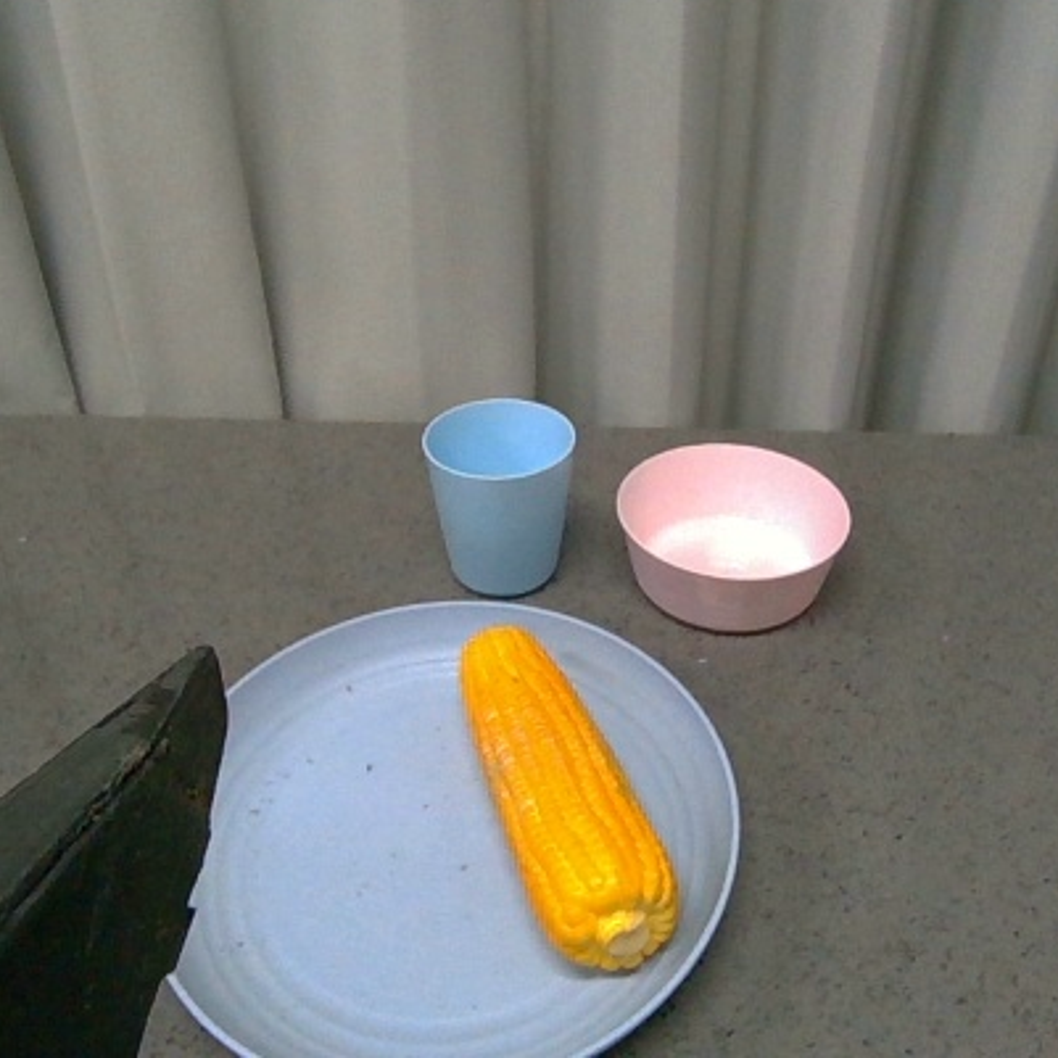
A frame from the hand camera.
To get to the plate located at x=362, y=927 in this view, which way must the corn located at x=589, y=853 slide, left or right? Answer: left
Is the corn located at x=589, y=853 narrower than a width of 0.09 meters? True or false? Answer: true
